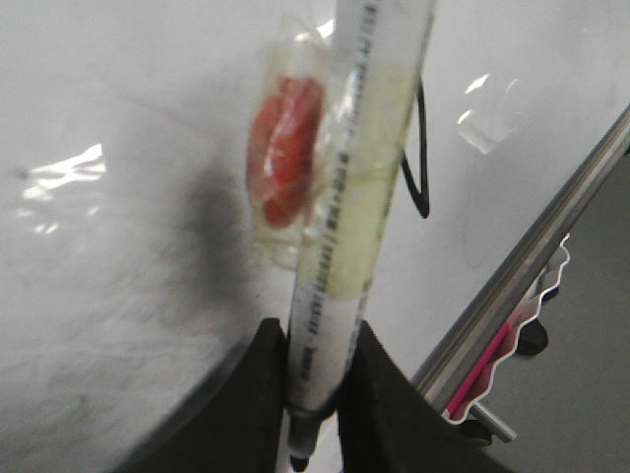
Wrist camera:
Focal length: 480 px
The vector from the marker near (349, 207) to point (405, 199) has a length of 9.6 centimeters.
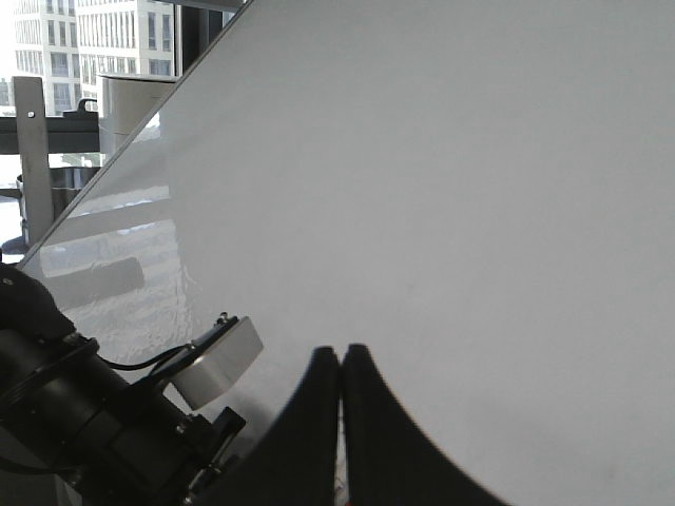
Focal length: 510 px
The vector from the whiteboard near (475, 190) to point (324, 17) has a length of 43.3 centimeters.
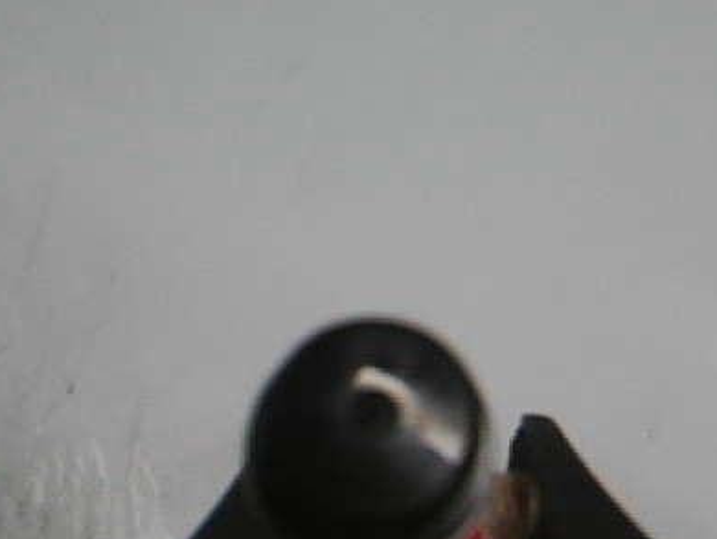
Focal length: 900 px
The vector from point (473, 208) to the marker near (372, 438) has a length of 15.5 centimeters.
